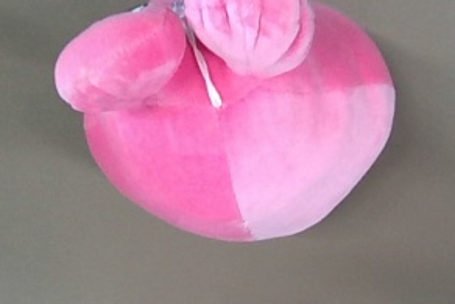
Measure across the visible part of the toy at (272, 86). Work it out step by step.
True size ≈ 17.1 cm
Edge pixels: (108, 177), (366, 35)
Size in pixels = √((366 − 108)² + (177 − 35)²) = 294 px
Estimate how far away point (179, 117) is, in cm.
28.8
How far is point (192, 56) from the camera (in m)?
0.280
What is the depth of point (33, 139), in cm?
45.8
